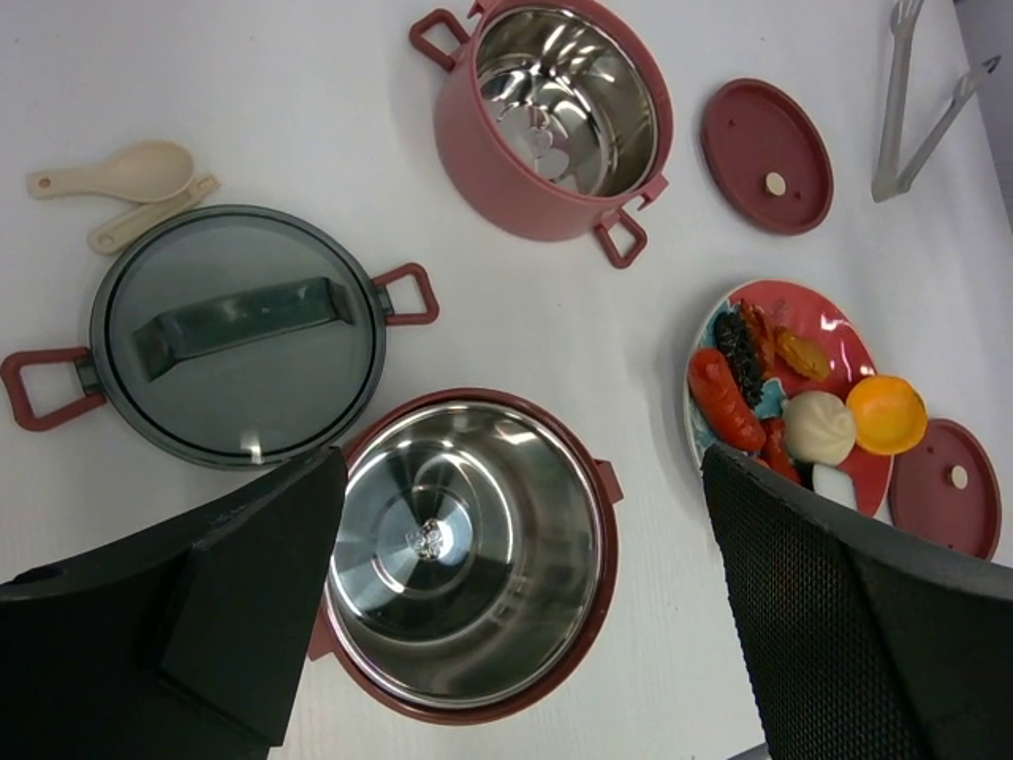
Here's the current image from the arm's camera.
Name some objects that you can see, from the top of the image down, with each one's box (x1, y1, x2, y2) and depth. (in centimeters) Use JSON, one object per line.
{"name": "metal tongs", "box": [872, 0, 1002, 203], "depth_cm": 60.7}
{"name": "red stainless steel pot", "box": [410, 0, 674, 269], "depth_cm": 37.8}
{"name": "red round lid", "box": [701, 79, 834, 234], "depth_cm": 53.6}
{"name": "wooden spoon", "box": [27, 141, 195, 203], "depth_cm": 32.2}
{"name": "glass pot lid", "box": [92, 206, 438, 467], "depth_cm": 29.2}
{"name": "red plate", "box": [730, 280, 893, 516], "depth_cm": 49.7}
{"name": "black toy food", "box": [714, 310, 764, 408], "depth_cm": 44.6}
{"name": "red sausage", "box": [689, 348, 766, 453], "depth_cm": 41.1}
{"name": "orange bowl", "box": [847, 375, 929, 456], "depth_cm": 48.1}
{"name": "red stainless steel pot", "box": [309, 388, 622, 725], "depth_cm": 23.9}
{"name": "red round lid", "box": [890, 420, 1002, 559], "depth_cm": 55.7}

